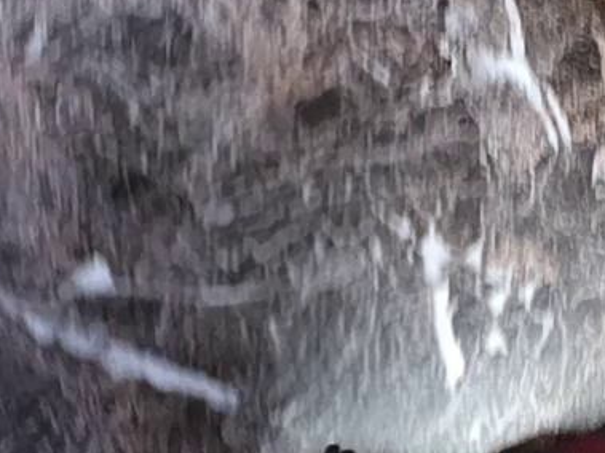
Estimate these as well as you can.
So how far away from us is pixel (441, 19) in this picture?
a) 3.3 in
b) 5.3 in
b) 5.3 in

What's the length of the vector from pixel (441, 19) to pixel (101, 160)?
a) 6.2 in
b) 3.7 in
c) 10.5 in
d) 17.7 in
b) 3.7 in

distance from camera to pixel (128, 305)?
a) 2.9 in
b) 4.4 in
b) 4.4 in

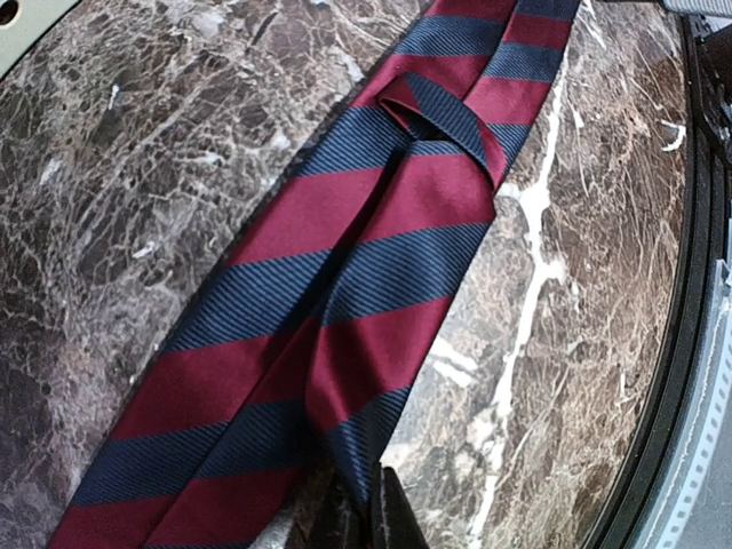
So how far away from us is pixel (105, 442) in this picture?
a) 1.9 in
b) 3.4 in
b) 3.4 in

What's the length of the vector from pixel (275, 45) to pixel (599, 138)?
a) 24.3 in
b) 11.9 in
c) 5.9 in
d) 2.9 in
c) 5.9 in

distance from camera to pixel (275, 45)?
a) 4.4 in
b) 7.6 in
a) 4.4 in

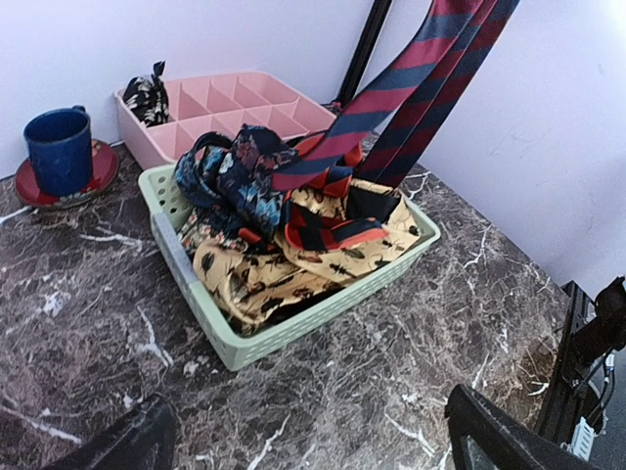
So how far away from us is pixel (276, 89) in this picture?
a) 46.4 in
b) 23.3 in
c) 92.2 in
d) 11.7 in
b) 23.3 in

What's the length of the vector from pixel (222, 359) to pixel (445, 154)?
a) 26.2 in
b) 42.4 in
a) 26.2 in

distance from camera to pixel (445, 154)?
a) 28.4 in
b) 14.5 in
a) 28.4 in

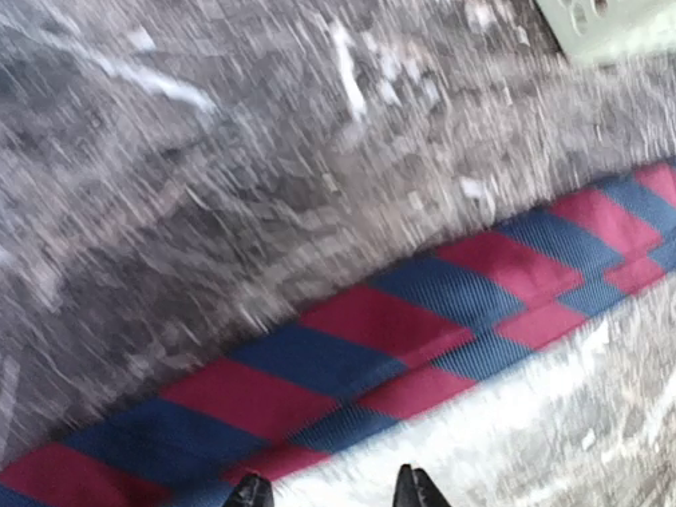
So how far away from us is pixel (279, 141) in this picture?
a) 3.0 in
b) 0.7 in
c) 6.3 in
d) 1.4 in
c) 6.3 in

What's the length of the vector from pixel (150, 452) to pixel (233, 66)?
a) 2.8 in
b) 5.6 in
b) 5.6 in

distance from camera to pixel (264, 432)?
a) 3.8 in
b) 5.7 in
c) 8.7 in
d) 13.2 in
b) 5.7 in

